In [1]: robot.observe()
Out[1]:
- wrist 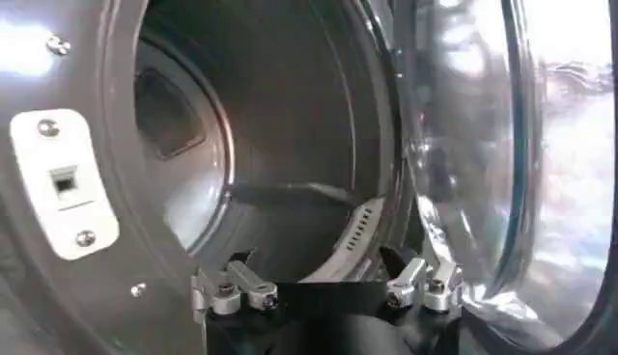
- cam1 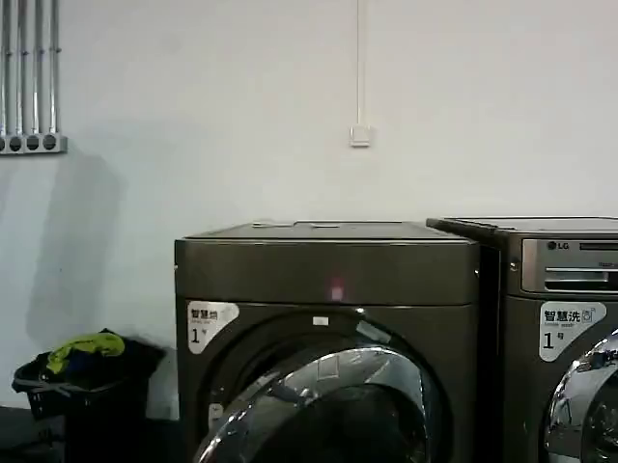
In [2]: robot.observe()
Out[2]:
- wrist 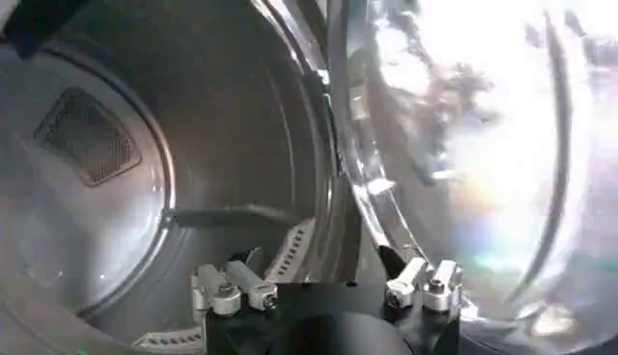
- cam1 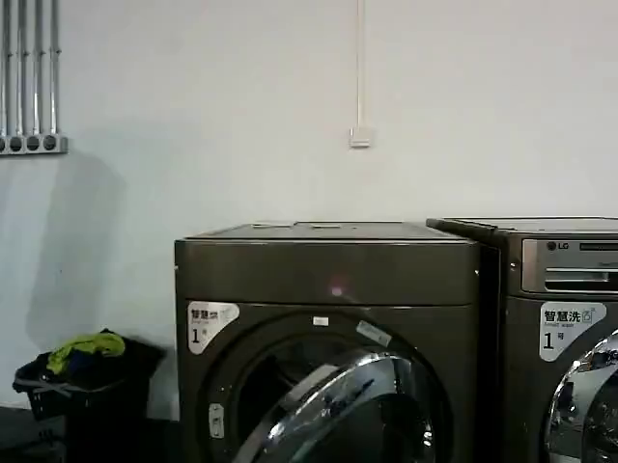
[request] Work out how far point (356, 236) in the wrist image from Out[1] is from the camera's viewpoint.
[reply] 482 mm.
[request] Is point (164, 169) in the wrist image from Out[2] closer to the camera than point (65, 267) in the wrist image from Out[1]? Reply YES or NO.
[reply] NO.
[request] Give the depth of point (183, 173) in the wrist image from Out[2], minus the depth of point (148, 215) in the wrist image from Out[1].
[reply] 698 mm.
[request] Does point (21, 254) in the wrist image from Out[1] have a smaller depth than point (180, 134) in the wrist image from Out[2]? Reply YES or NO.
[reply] YES.
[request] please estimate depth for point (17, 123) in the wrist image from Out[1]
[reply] 163 mm.
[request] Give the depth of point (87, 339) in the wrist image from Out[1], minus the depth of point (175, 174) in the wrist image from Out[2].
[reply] -746 mm.
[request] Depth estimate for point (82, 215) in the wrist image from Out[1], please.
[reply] 181 mm.
